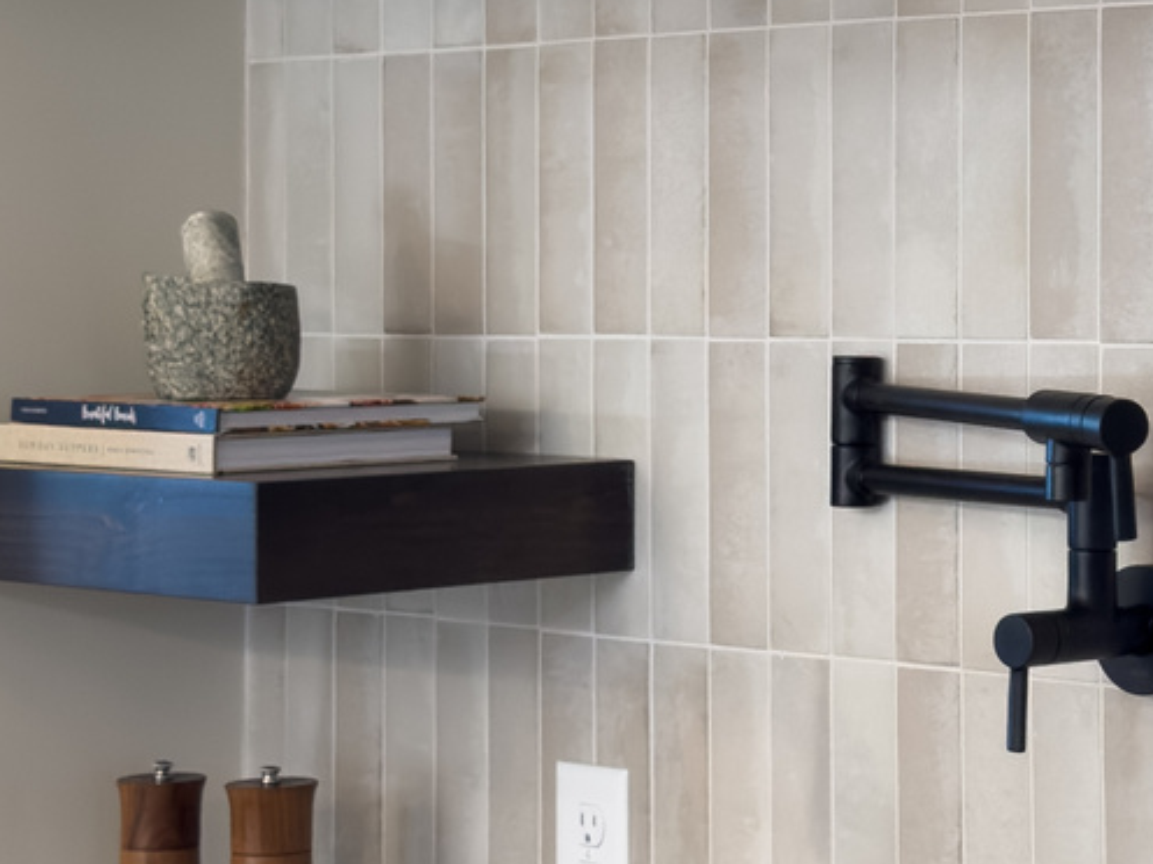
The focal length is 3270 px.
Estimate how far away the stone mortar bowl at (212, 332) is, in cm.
216.0
